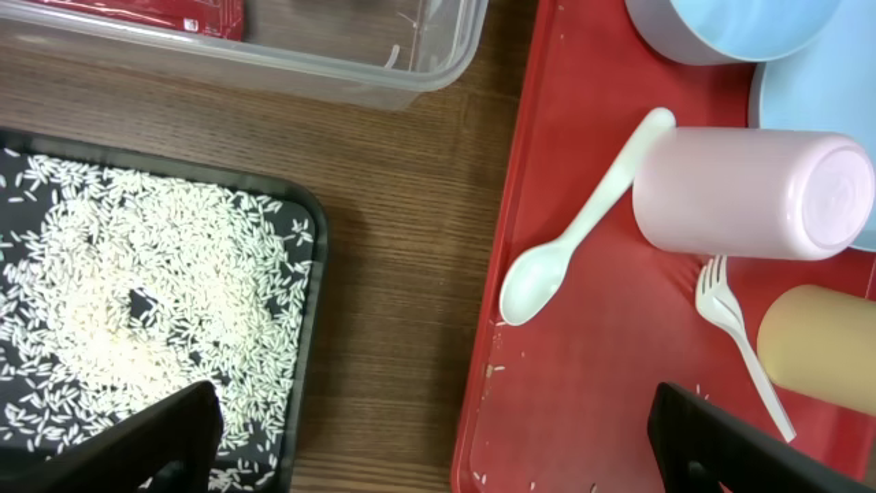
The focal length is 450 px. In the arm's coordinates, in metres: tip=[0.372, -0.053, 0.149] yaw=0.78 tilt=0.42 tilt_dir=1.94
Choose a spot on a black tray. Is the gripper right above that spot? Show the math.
Black tray: at (25, 143)
Where the gripper would land: (386, 286)
Offset right in the picture ~ -0.174 m
Offset up in the picture ~ 0.073 m
Picture right, in the arm's axes = (cos(yaw), sin(yaw)) = (cos(0.78), sin(0.78)) = (0.711, 0.703)
Picture up, in the arm's axes = (-sin(yaw), cos(yaw)) = (-0.703, 0.711)
Move = offset right * picture right + offset up * picture up = -0.174 * (0.711, 0.703) + 0.073 * (-0.703, 0.711) = (-0.175, -0.070) m
Target = tip + move = (0.372, -0.053) + (-0.175, -0.070) = (0.197, -0.123) m
Length of the move = sqrt((-0.175)**2 + (-0.070)**2) = 0.188 m
Lined up (within 0.02 m)? 0.188 >= 0.02, so no
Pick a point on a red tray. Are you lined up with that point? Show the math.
Red tray: at (567, 374)
Where the gripper would land: (386, 286)
Offset right in the picture ~ 0.113 m
Offset up in the picture ~ -0.057 m
Picture right, in the arm's axes = (cos(yaw), sin(yaw)) = (cos(0.78), sin(0.78)) = (0.711, 0.703)
Picture up, in the arm's axes = (-sin(yaw), cos(yaw)) = (-0.703, 0.711)
Move = offset right * picture right + offset up * picture up = 0.113 * (0.711, 0.703) + (-0.057) * (-0.703, 0.711) = (0.120, 0.039) m
Target = tip + move = (0.372, -0.053) + (0.120, 0.039) = (0.492, -0.014) m
Length of the move = sqrt(0.120**2 + 0.039**2) = 0.126 m
Lined up (within 0.02 m)? 0.126 >= 0.02, so no
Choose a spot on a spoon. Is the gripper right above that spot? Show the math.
Spoon: at (537, 273)
Where the gripper would land: (386, 286)
Offset right in the picture ~ 0.088 m
Offset up in the picture ~ 0.008 m
Picture right, in the arm's axes = (cos(yaw), sin(yaw)) = (cos(0.78), sin(0.78)) = (0.711, 0.703)
Picture up, in the arm's axes = (-sin(yaw), cos(yaw)) = (-0.703, 0.711)
Move = offset right * picture right + offset up * picture up = 0.088 * (0.711, 0.703) + 0.008 * (-0.703, 0.711) = (0.057, 0.068) m
Target = tip + move = (0.372, -0.053) + (0.057, 0.068) = (0.429, 0.015) m
Length of the move = sqrt(0.057**2 + 0.068**2) = 0.089 m
Lined up (within 0.02 m)? 0.089 >= 0.02, so no
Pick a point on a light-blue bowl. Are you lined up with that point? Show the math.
Light-blue bowl: at (813, 88)
Where the gripper would land: (386, 286)
Offset right in the picture ~ 0.276 m
Offset up in the picture ~ 0.127 m
Picture right, in the arm's axes = (cos(yaw), sin(yaw)) = (cos(0.78), sin(0.78)) = (0.711, 0.703)
Picture up, in the arm's axes = (-sin(yaw), cos(yaw)) = (-0.703, 0.711)
Move = offset right * picture right + offset up * picture up = 0.276 * (0.711, 0.703) + 0.127 * (-0.703, 0.711) = (0.107, 0.284) m
Target = tip + move = (0.372, -0.053) + (0.107, 0.284) = (0.479, 0.231) m
Length of the move = sqrt(0.107**2 + 0.284**2) = 0.303 m
Lined up (within 0.02 m)? 0.303 >= 0.02, so no
